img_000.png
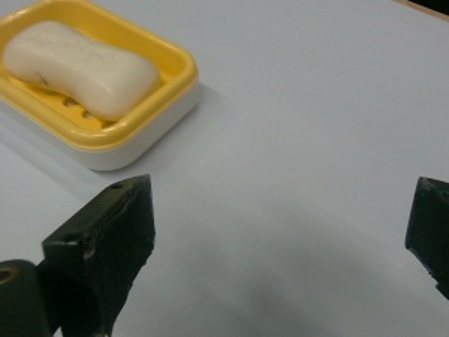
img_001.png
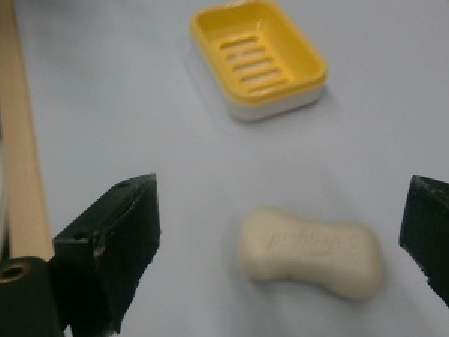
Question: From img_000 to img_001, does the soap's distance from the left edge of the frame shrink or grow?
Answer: grow

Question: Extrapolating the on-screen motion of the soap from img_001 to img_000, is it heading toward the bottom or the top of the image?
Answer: the top

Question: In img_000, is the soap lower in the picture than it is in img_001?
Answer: no

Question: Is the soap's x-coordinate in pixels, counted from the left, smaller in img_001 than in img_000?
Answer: no

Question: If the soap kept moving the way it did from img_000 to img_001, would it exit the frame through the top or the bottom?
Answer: the bottom

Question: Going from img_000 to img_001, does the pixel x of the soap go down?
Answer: no

